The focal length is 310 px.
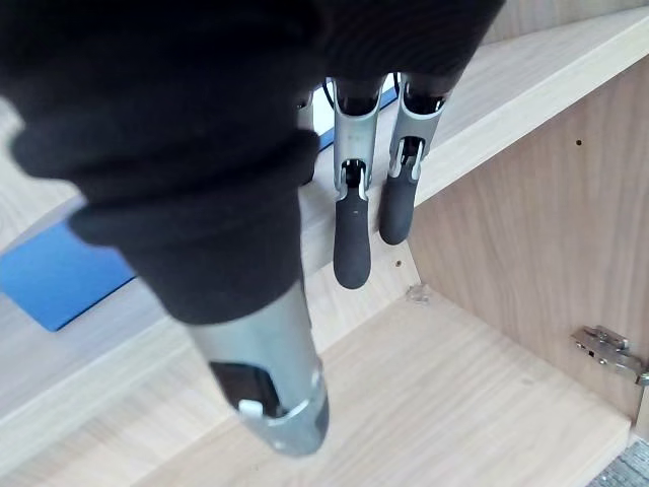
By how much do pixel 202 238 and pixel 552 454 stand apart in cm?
41.8

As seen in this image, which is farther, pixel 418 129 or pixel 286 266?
pixel 418 129

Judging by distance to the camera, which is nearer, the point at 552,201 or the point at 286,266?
the point at 286,266

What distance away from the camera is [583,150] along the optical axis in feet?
0.698

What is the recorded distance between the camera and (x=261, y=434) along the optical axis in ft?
0.239

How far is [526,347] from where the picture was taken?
382 millimetres

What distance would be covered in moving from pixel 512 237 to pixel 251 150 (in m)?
0.336

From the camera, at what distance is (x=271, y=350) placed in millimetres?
62

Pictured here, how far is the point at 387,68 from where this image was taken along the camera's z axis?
0.223 ft

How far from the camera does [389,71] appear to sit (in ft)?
0.227

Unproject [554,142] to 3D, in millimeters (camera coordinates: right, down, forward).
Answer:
(177, -83, 226)

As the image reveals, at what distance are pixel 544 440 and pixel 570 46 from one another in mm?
358

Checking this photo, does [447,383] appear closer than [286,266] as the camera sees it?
No

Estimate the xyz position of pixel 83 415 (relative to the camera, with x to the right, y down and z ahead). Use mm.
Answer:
(-88, 61, 116)

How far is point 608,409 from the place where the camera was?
31.7 cm

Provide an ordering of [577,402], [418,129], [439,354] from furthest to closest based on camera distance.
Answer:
[439,354] > [577,402] > [418,129]

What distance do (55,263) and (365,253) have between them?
177mm

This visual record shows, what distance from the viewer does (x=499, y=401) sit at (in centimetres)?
35.4

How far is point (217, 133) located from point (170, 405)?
0.429m

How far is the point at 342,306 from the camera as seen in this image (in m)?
0.465

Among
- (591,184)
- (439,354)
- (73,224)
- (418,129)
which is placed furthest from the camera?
(439,354)

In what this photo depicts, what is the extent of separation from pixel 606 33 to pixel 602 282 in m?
0.195

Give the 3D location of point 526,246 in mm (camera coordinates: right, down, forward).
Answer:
(209, -9, 303)
